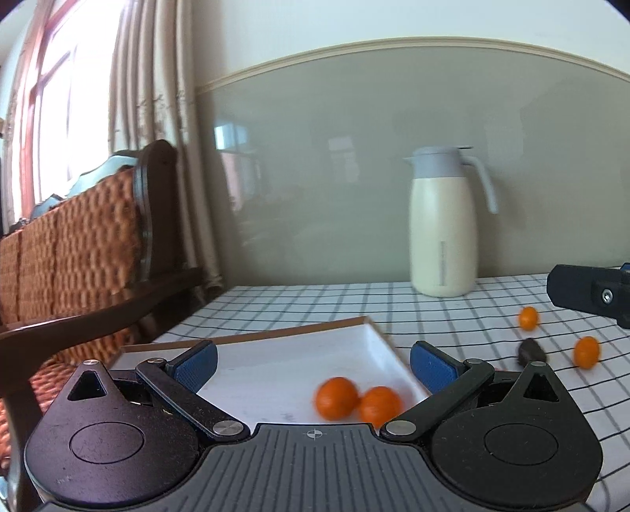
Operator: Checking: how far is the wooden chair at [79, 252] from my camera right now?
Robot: Depth: 641 millimetres.
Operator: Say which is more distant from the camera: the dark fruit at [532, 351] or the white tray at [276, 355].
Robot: The white tray, I'd say.
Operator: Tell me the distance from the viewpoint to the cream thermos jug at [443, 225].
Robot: About 474 millimetres from the camera.
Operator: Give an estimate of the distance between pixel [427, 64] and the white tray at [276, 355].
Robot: About 675 millimetres apart.
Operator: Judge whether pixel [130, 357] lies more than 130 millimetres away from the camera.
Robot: Yes
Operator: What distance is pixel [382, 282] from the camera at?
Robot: That's 667 millimetres.
